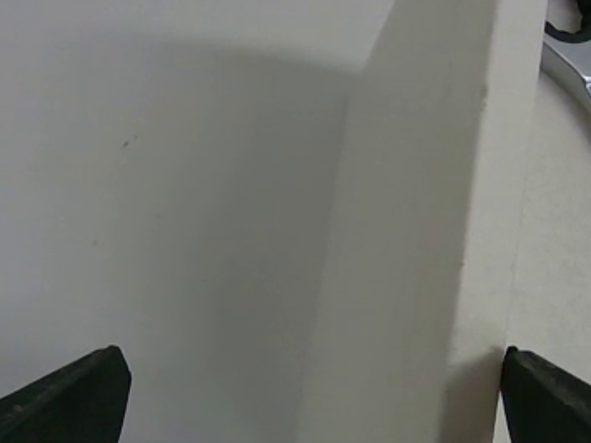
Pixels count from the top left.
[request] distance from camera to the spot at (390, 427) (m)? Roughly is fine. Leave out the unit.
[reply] 0.18
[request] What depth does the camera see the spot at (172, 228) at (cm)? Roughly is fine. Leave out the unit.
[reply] 41
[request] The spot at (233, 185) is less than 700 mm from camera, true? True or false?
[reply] True
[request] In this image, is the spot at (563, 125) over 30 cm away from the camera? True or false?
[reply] False
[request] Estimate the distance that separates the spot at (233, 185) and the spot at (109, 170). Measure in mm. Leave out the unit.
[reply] 76
